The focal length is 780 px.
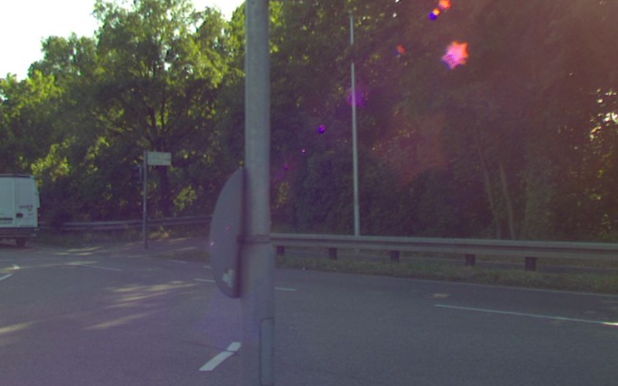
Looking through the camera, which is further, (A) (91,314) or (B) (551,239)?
(B) (551,239)

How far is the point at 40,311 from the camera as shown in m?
10.5

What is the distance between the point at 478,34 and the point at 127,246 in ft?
48.7

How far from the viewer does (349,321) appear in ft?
32.1

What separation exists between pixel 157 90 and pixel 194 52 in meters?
2.03

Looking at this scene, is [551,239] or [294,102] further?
[294,102]

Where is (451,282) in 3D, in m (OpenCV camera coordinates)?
(2.59, 1.61, 14.72)

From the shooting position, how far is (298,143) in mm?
24736

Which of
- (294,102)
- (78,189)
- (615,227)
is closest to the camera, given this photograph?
(615,227)

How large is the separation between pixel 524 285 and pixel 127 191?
21.5 metres

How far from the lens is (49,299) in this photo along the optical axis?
1191 cm

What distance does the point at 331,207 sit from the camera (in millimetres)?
24721

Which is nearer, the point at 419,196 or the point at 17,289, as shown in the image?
the point at 17,289

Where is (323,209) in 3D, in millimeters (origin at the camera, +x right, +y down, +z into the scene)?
(404, 505, 24822)

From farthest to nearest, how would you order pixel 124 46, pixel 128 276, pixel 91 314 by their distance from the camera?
pixel 124 46, pixel 128 276, pixel 91 314

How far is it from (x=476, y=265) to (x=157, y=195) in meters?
19.8

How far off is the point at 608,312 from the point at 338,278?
6116 millimetres

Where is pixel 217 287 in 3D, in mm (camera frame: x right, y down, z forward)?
(-1629, 1626, 13785)

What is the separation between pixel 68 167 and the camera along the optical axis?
116ft

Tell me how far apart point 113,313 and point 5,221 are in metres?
17.2

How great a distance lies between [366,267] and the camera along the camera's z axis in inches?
685

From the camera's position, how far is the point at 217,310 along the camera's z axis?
1070cm

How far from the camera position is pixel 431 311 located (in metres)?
10.6
